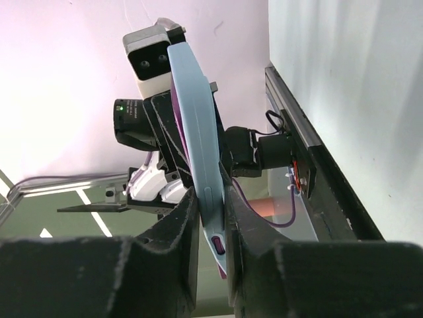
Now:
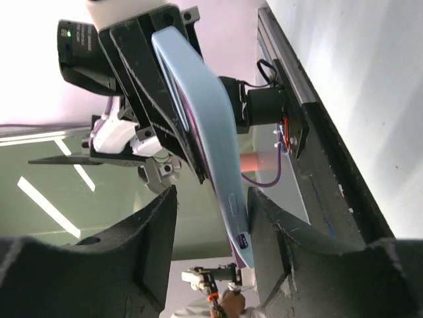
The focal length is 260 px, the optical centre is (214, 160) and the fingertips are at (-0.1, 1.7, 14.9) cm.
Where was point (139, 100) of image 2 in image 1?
[169, 149]
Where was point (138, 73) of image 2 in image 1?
[168, 128]
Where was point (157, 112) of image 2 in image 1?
[181, 158]
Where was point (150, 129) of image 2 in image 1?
[176, 173]
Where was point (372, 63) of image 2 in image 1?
[358, 109]
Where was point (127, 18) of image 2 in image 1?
[164, 91]
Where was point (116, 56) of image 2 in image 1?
[154, 117]
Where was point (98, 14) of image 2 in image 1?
[144, 88]
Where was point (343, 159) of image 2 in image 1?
[349, 195]
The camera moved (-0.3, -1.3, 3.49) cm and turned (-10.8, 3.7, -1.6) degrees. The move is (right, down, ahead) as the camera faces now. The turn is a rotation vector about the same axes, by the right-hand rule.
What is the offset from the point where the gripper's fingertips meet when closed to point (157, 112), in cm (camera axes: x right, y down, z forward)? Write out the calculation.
In image 1: (181, 158)
Lens distortion: small
With the camera's turn undone = (181, 158) rotated by (10.8, -3.7, 1.6) degrees = (164, 107)
Parallax in x = 164 - 157 = 7 px, too small to triangulate
Estimated depth ≈ 20.7 cm
Right of the camera = (x - centre x) · depth / focal length = (157 - 214) · 20.7 / 260 = -4.5 cm
Down from the camera = (y - centre y) · depth / focal length = (112 - 160) · 20.7 / 260 = -3.8 cm
Offset = (right, down, depth) - fingertips = (-4.5, -3.8, 20.7) - (-0.1, 1.7, 14.9) = (-4.4, -5.5, 5.8) cm
Would the fingertips close on that exact spot? no
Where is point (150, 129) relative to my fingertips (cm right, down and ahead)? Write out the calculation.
In image 1: (176, 173)
Lens distortion: small
With the camera's turn undone = (176, 173) rotated by (10.8, -3.7, 1.6) degrees = (159, 122)
Parallax in x = 159 - 150 = 9 px, too small to triangulate
Estimated depth ≈ 24.2 cm
Right of the camera = (x - centre x) · depth / focal length = (150 - 214) · 24.2 / 260 = -6.0 cm
Down from the camera = (y - centre y) · depth / focal length = (129 - 160) · 24.2 / 260 = -2.9 cm
Offset = (right, down, depth) - fingertips = (-6.0, -2.9, 24.2) - (-0.1, 1.7, 14.9) = (-5.9, -4.6, 9.3) cm
Would the fingertips close on that exact spot? no
